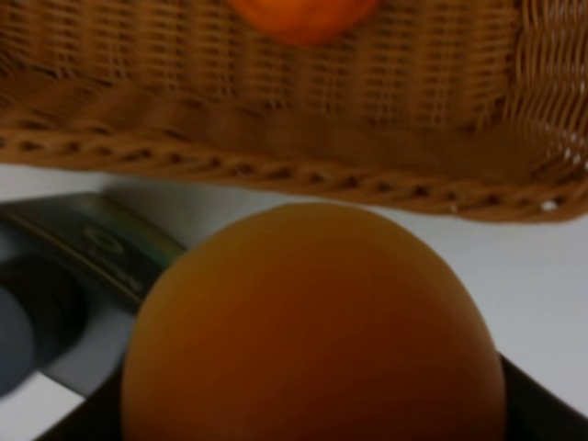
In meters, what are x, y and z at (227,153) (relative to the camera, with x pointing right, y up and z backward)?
(-0.024, 0.026, -0.201)

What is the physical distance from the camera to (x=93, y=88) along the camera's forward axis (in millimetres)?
243

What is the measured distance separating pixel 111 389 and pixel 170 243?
0.500ft

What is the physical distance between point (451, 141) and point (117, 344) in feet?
0.526

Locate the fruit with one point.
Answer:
(312, 332)

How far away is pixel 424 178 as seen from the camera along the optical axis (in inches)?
7.72

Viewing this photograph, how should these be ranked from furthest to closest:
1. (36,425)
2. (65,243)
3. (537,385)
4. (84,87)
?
(84,87), (65,243), (537,385), (36,425)

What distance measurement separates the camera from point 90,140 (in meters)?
0.202

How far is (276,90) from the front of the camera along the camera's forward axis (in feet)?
0.827

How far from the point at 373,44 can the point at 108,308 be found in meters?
0.157

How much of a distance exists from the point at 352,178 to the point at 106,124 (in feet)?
0.312

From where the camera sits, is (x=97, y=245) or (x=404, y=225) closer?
(x=97, y=245)

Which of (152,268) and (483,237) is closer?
(152,268)

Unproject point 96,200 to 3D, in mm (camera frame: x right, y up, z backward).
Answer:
(-90, 11, -255)

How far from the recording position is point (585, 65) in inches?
8.85

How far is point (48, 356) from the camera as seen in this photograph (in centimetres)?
17.1

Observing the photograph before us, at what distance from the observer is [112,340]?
0.194 m

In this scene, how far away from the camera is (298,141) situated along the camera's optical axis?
22.6cm
